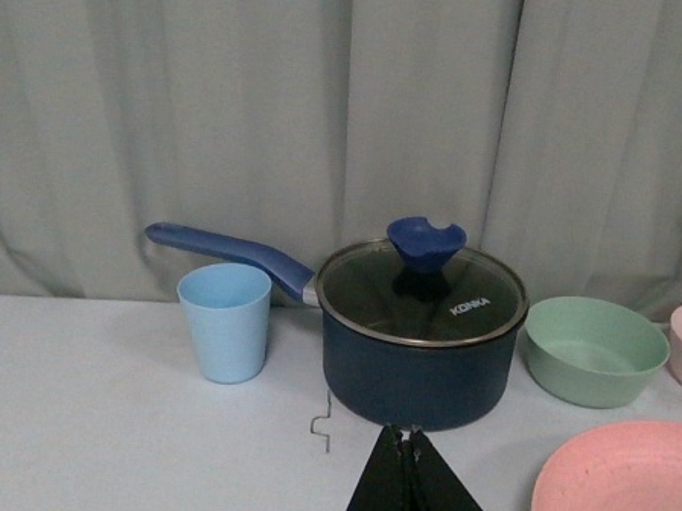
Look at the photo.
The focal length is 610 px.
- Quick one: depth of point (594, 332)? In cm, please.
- Maybe 58.2 cm.
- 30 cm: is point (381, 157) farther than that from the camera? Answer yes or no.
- Yes
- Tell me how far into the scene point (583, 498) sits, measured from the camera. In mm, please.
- Estimated at 402 mm.
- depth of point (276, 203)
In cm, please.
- 55.5 cm from the camera.
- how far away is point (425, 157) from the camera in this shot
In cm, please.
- Somewhere near 53.1 cm.
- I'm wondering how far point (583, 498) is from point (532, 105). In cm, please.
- About 30.0 cm.
